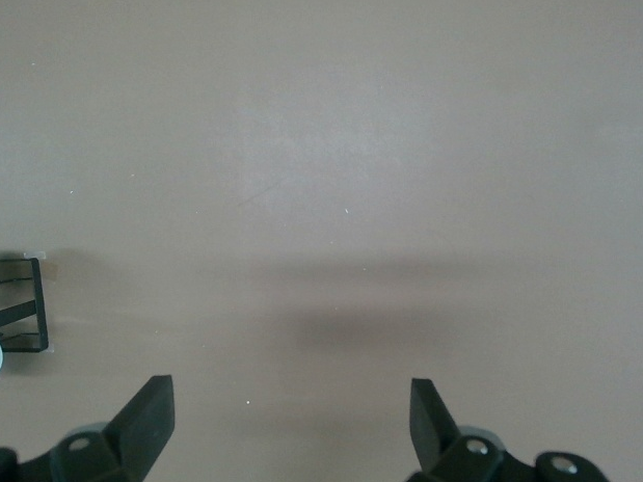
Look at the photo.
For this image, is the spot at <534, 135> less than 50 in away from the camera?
yes
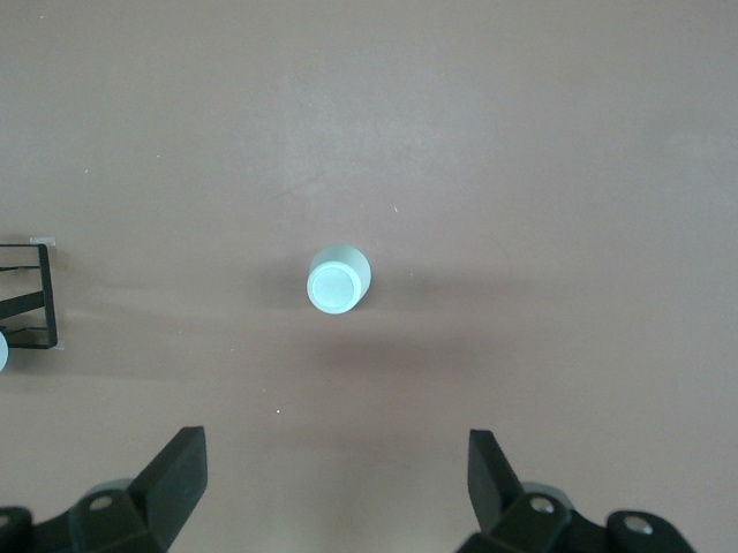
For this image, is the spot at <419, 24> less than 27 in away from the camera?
yes
